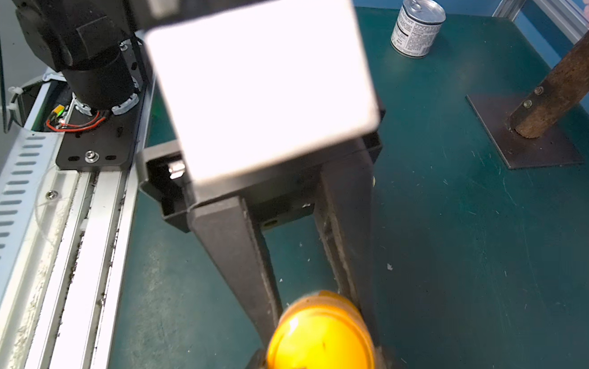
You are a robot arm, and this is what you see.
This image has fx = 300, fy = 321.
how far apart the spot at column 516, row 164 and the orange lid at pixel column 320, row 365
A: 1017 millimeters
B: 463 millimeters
B

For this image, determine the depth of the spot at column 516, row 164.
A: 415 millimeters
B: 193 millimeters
A

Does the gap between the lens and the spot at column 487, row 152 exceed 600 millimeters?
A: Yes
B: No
B

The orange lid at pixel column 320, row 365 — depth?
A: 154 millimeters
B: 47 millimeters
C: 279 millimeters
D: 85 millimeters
D

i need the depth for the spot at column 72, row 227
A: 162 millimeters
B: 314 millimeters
B

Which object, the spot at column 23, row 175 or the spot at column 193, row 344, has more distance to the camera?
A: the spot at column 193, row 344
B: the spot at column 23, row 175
B

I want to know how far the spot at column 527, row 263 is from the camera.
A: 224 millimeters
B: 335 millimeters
B

